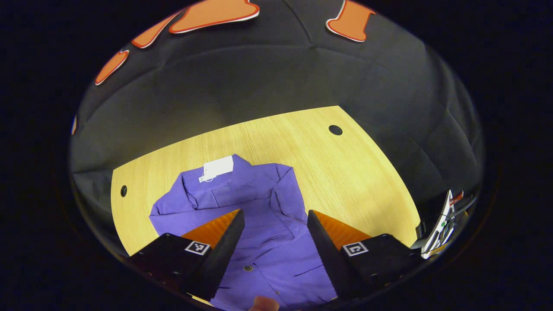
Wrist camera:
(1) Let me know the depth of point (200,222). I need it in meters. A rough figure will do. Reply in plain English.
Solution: Roughly 0.28 metres from the viewpoint.
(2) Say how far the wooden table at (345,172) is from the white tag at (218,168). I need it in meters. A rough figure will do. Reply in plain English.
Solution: Roughly 0.38 metres in a straight line.
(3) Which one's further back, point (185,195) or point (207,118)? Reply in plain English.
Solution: Point (207,118) is the farther one.
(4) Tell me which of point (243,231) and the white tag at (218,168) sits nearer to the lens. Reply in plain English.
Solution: Looks like point (243,231).
